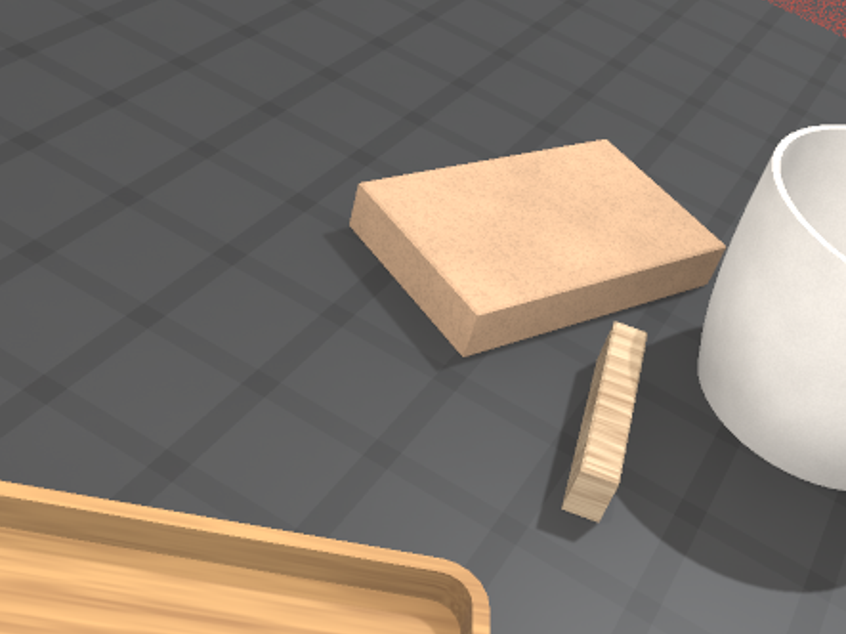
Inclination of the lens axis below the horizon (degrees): 39
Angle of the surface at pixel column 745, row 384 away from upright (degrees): 10
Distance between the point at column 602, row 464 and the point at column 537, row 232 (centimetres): 10.3
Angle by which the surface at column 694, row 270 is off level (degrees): 90
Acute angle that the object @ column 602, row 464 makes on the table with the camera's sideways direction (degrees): 75
